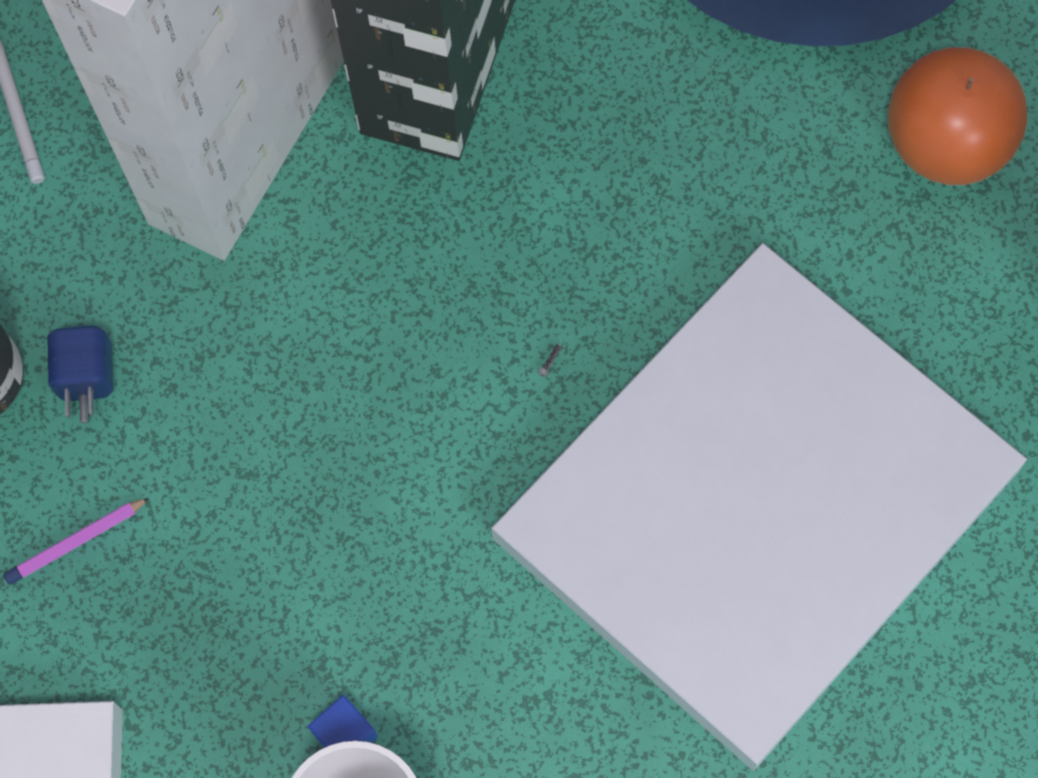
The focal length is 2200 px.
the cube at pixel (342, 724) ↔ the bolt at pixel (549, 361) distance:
23 centimetres.
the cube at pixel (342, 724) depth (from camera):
113 centimetres.
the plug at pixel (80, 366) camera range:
119 centimetres.
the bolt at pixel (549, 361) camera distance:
121 centimetres.
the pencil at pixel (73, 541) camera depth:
119 centimetres.
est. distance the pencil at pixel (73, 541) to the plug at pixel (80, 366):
9 centimetres.
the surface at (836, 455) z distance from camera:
117 centimetres.
